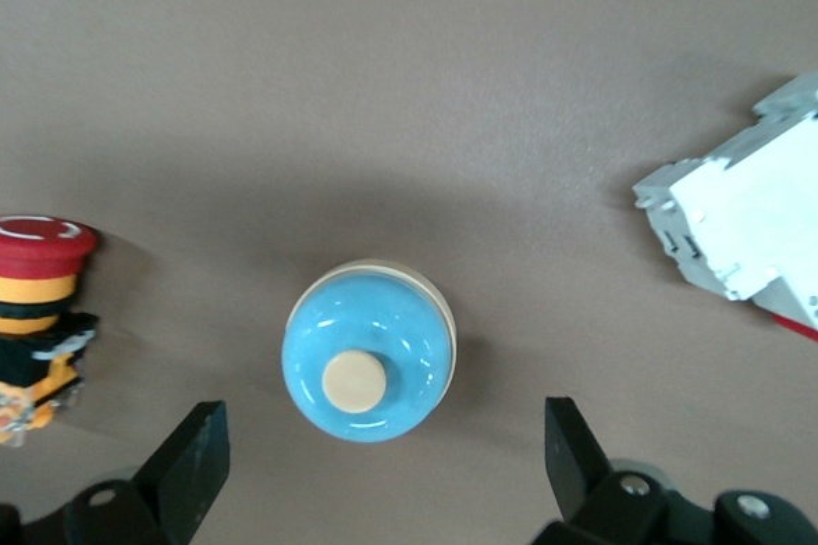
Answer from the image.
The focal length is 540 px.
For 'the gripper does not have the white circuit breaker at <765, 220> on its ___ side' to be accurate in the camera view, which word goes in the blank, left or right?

Left.

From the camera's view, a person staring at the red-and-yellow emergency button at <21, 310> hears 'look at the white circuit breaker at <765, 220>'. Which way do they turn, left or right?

Right.

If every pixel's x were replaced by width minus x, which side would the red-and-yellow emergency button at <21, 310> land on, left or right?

Right.

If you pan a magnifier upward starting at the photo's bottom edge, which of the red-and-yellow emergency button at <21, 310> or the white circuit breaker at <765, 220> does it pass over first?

The red-and-yellow emergency button.

